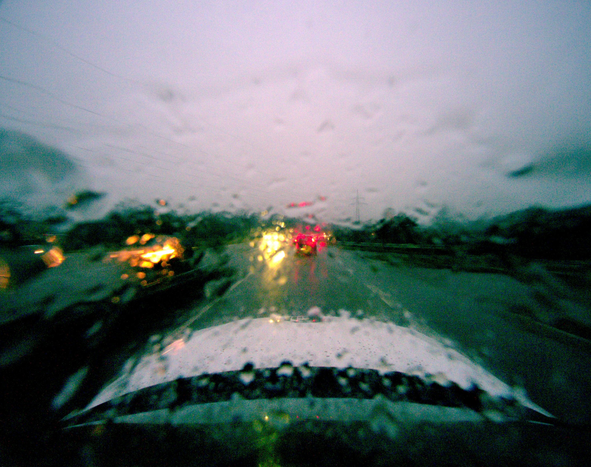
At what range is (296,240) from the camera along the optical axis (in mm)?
14160

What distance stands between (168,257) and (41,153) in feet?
28.3

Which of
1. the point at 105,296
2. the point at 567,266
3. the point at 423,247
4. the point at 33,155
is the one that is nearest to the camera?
the point at 33,155

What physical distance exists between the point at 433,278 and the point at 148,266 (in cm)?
1184

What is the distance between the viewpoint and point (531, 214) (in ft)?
68.8

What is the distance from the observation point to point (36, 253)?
8.76 feet

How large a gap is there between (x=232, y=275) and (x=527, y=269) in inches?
480

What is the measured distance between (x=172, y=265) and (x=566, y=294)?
1398cm

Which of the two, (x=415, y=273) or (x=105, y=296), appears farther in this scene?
(x=415, y=273)

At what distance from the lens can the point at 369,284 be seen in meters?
6.58

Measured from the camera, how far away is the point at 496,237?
1963cm

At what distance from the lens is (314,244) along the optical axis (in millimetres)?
13775

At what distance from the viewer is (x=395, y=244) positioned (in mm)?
19135

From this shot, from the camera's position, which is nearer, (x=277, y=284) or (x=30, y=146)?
(x=30, y=146)

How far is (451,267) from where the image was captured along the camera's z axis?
33.7ft

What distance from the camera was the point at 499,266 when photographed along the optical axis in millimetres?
9927

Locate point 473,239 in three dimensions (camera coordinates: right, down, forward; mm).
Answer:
(16067, 670, 20502)

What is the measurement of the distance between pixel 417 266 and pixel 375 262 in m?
2.04

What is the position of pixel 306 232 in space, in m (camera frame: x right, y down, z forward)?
(0.44, 0.01, 13.93)

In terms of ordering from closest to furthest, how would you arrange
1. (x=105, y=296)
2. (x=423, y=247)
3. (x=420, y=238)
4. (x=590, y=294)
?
(x=105, y=296) → (x=590, y=294) → (x=423, y=247) → (x=420, y=238)

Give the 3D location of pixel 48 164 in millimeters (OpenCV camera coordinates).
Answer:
(-3081, -827, 2717)

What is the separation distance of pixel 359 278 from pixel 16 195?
7554mm

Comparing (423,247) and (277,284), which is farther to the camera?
(423,247)
